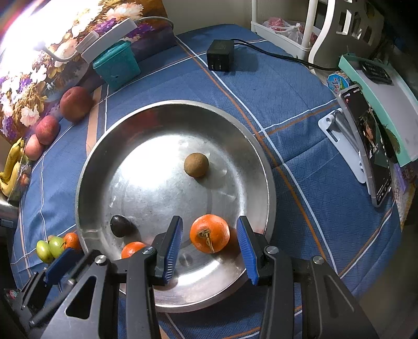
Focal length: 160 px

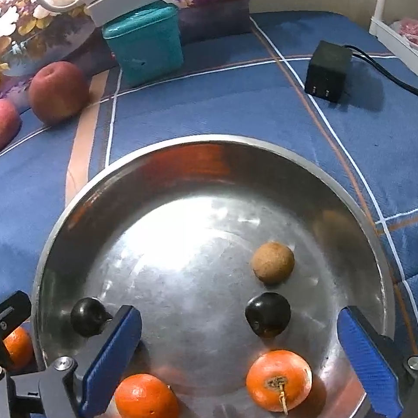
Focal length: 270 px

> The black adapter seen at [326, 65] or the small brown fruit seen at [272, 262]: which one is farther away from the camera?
Looks like the black adapter.
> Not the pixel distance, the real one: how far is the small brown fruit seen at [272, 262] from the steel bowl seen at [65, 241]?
Approximately 5.6 in.
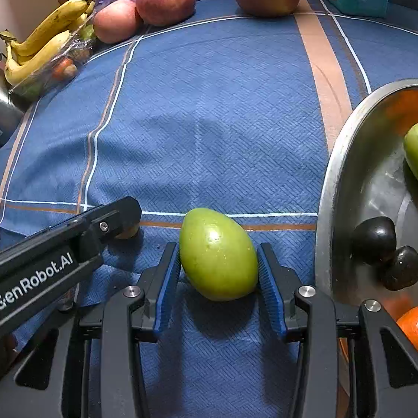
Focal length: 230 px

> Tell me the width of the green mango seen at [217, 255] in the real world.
I'd say 1.5 in.
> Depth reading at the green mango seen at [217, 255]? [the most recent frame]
Estimated at 4.0 in.
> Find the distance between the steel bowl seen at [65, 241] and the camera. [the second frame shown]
That's 6.4 in.
